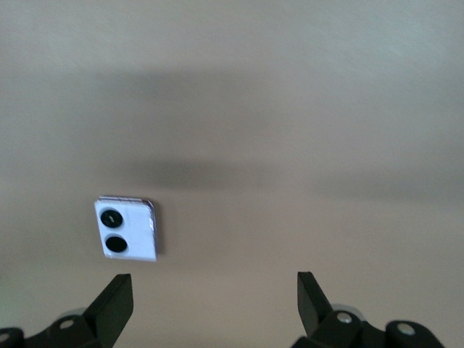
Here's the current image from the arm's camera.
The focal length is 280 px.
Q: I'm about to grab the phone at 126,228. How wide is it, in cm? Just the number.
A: 7.4
